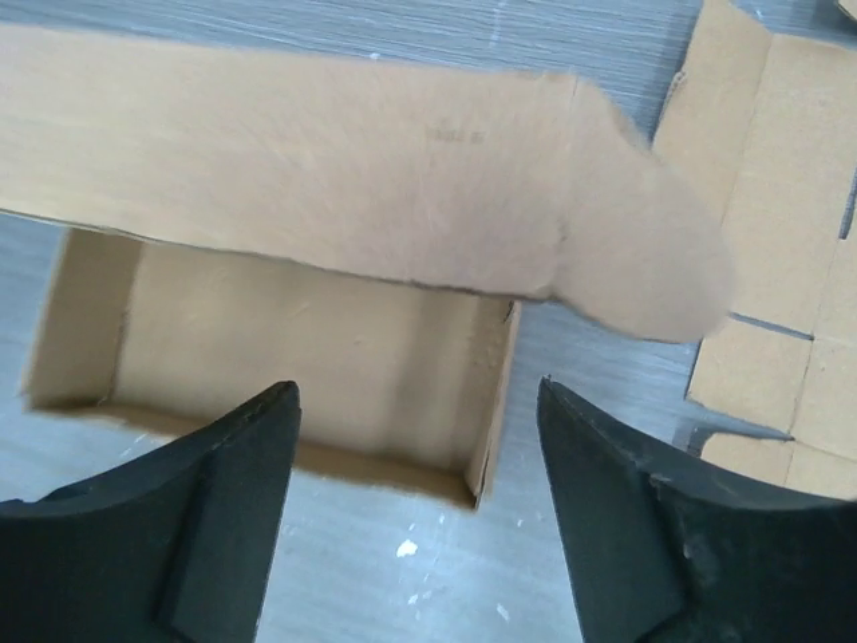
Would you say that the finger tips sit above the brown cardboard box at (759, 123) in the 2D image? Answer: No.
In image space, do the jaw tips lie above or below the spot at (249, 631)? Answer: In the frame, the jaw tips are above the spot at (249, 631).
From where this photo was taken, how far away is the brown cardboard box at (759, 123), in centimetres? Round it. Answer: The camera is 32 cm from the brown cardboard box at (759, 123).
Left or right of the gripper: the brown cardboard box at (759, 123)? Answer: From what I can see, right.
